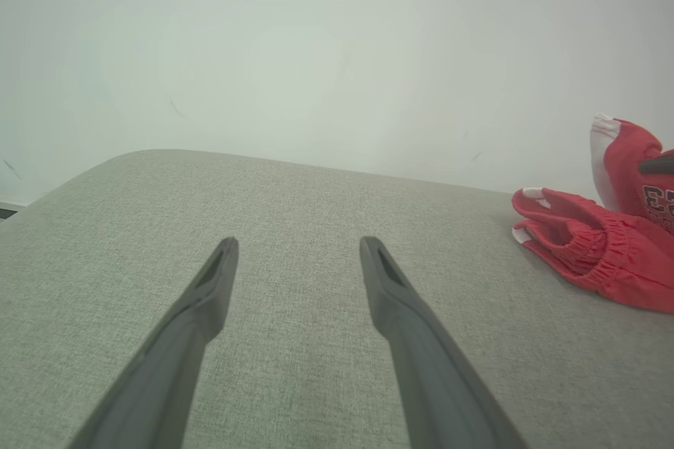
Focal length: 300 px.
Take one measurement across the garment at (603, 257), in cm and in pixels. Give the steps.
True span: about 6.8 cm
Edge pixels: (592, 291), (618, 213)
Span in the image = sqrt((618 - 592)^2 + (291 - 213)^2) = 82 px
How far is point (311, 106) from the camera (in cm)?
56.1
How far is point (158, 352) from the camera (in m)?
0.066
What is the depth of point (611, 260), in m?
0.222
